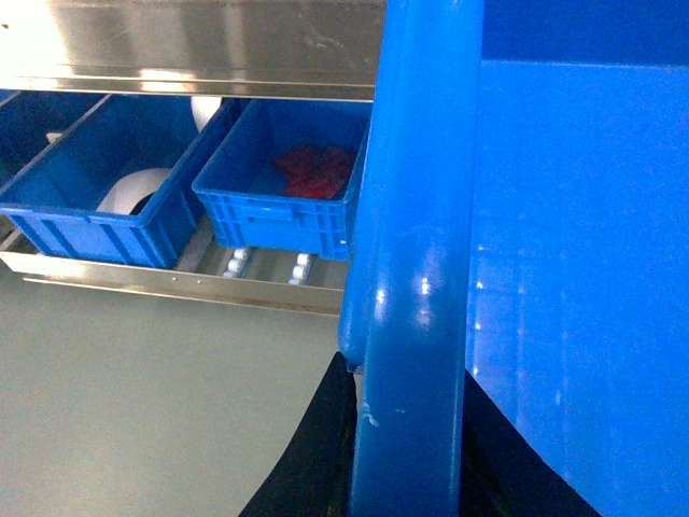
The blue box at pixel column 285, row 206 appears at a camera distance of 80 cm.
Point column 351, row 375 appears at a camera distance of 8 cm.
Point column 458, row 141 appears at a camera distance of 7 cm.
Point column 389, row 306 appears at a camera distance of 7 cm.
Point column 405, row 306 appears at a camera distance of 7 cm.
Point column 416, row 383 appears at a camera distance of 7 cm.
